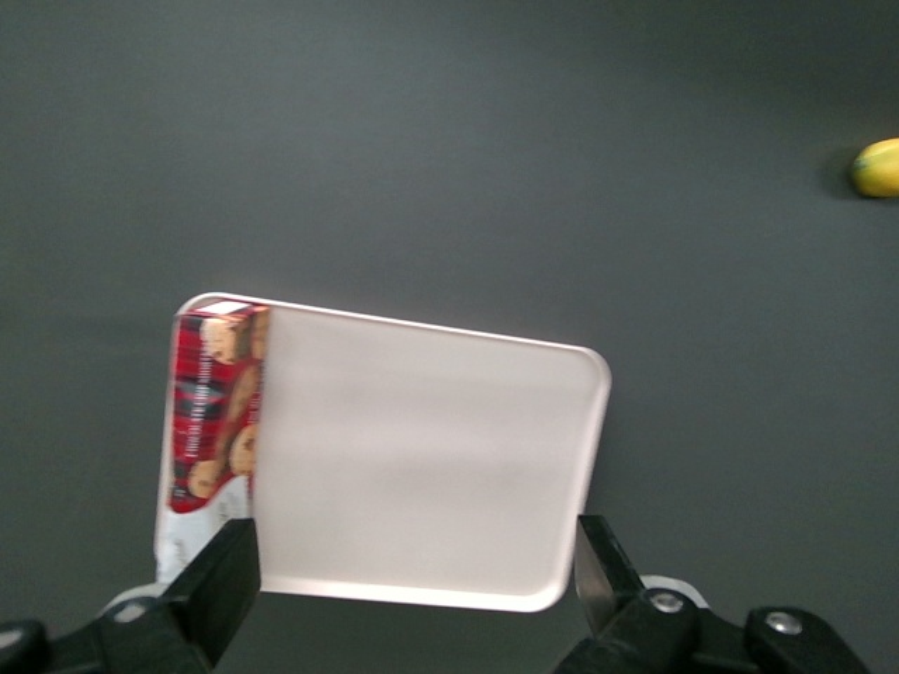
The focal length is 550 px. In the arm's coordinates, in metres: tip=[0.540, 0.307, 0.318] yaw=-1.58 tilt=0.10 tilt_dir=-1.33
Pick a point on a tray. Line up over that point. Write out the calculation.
Tray: at (423, 450)
Where the gripper would land: (403, 354)
Gap right in the image ~ 0.016 m
Gap up in the image ~ -0.087 m
Image right, in the arm's axes = (cos(yaw), sin(yaw)) = (cos(-1.58), sin(-1.58)) = (-0.009, -1.000)
Image up, in the arm's axes = (-sin(yaw), cos(yaw)) = (1.000, -0.009)
Move = gap right * image right + gap up * image up = 0.016 * (-0.009, -1.000) + (-0.087) * (1.000, -0.009) = (-0.087, -0.015) m
New position = tip + move = (0.540, 0.307) + (-0.087, -0.015) = (0.453, 0.292) m
Length of the move = sqrt((-0.087)**2 + (-0.015)**2) = 0.088 m
Already lined up (within 0.02 m)? 0.088 >= 0.02, so no
